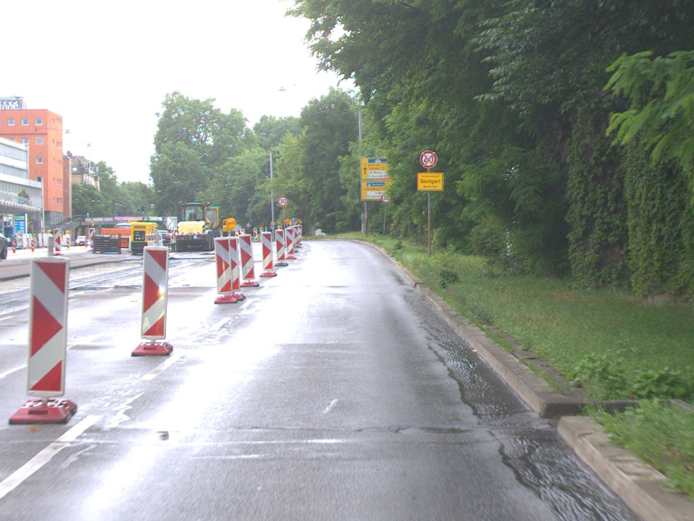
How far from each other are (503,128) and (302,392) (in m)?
22.6

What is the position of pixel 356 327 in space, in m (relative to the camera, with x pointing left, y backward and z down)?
(-0.14, -23.27, 0.96)

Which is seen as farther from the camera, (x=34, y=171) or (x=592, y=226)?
(x=592, y=226)

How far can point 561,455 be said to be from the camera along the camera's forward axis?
10.6 meters

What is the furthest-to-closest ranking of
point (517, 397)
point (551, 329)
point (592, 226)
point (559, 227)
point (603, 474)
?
1. point (559, 227)
2. point (592, 226)
3. point (551, 329)
4. point (517, 397)
5. point (603, 474)

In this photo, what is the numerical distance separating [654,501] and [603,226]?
23.4 meters

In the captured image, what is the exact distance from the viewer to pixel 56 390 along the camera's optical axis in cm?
1261

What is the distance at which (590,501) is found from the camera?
29.0 ft

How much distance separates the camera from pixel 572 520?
27.5 ft

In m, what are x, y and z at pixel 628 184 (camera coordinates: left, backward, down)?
(-5.34, -30.43, -1.43)

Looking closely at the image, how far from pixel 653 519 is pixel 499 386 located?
6.80 meters

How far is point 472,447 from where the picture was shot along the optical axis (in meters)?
11.1

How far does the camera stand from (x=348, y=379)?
621 inches

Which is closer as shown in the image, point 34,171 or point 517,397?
point 34,171

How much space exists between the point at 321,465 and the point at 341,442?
1017 mm

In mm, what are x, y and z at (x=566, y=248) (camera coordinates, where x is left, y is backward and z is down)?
(-4812, -35103, -269)

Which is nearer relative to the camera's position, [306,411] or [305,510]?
[305,510]

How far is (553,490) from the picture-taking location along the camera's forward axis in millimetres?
9307

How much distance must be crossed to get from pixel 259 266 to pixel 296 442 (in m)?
27.3

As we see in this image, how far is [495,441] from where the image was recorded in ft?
36.9

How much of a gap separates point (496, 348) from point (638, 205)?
1278 cm

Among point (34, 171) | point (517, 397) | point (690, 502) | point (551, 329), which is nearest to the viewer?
point (690, 502)

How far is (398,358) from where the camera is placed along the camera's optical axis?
60.0ft
